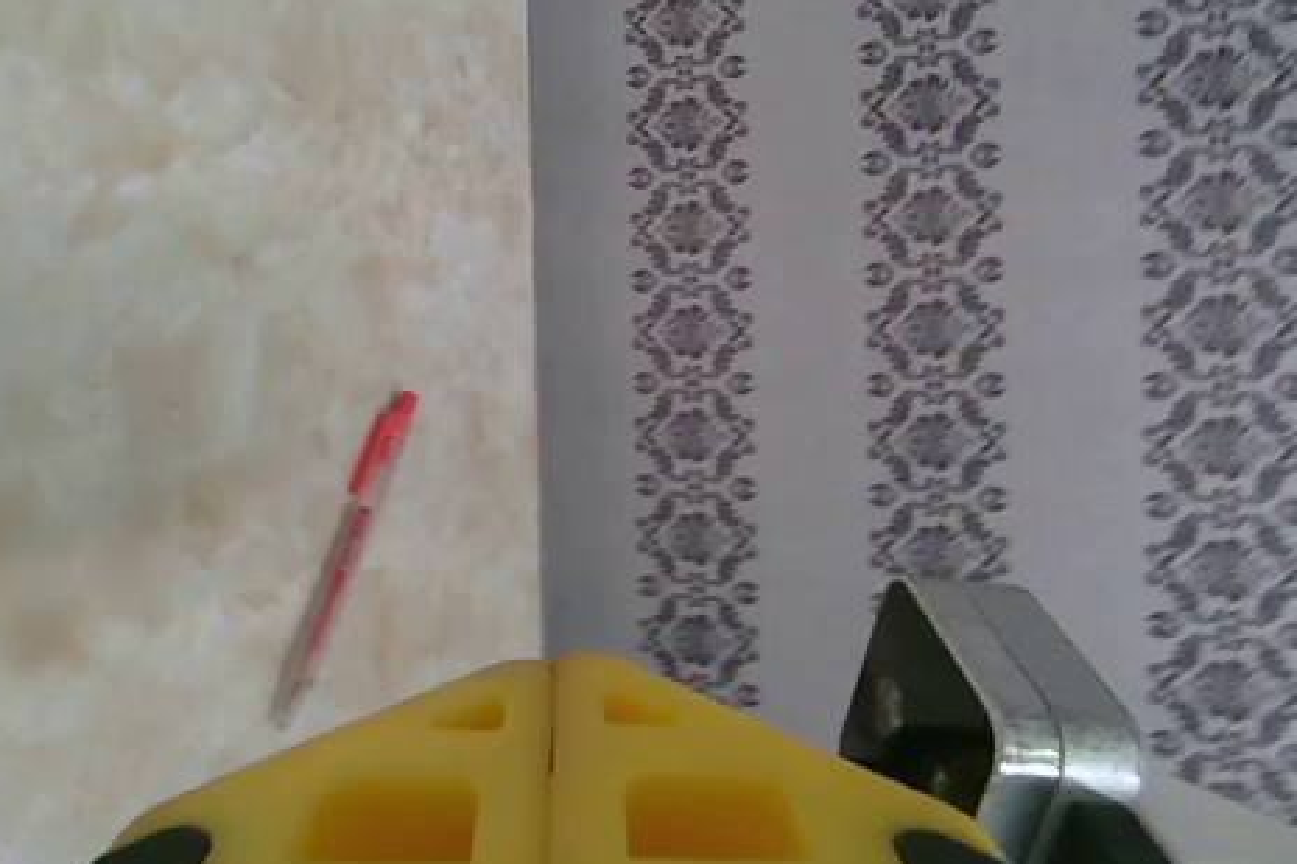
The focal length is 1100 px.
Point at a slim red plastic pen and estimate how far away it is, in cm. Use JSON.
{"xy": [345, 555], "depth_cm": 42.4}
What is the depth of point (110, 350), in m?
0.321
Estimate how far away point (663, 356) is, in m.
0.640
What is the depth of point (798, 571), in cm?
61.4
